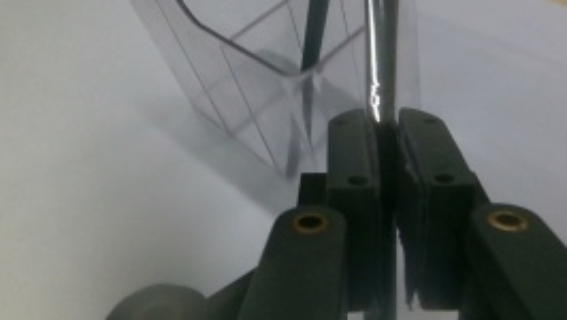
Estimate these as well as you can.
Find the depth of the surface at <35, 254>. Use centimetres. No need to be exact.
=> 23 centimetres from the camera.
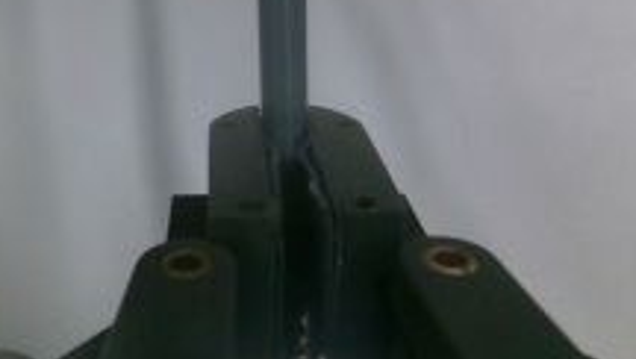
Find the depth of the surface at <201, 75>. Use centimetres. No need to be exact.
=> 18 centimetres from the camera.
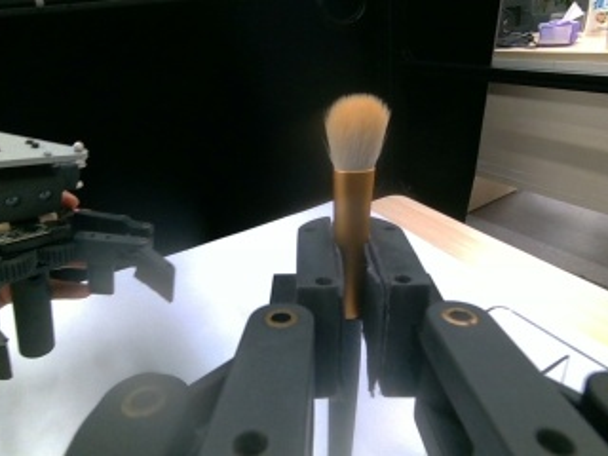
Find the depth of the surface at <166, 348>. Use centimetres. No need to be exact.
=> 38 centimetres from the camera.
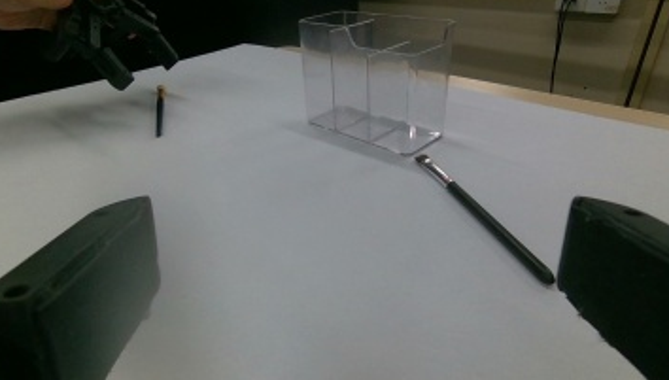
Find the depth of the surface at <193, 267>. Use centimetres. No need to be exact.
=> 24 centimetres from the camera.
